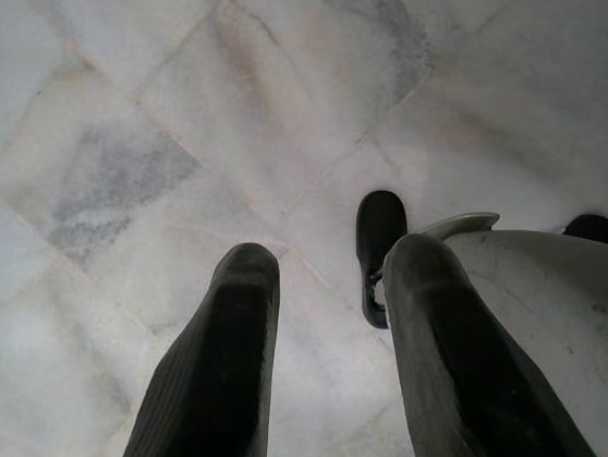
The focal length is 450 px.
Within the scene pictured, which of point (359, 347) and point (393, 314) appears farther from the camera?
point (359, 347)

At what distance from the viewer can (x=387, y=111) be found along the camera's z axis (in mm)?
609

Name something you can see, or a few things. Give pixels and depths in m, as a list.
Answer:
- floor [112,133]: 0.644 m

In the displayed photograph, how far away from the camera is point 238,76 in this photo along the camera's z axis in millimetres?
621

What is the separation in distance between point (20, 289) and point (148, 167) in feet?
0.938

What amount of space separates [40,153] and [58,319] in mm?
254

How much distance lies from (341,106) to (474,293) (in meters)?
0.566

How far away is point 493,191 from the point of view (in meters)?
0.611

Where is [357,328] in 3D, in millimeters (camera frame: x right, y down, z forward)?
(78, 146, 646)

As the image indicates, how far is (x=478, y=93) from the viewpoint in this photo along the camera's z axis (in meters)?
0.604

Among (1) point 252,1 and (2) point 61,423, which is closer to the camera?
(1) point 252,1

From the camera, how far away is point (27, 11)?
2.124 feet

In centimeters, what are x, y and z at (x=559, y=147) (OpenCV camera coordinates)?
(34.6, -10.9, 60.0)

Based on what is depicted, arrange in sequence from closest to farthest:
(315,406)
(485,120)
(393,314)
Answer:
(393,314) → (485,120) → (315,406)

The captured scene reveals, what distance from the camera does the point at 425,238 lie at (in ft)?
0.316

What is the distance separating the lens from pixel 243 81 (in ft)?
2.039

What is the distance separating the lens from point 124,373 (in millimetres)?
685

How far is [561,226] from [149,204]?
58.4cm
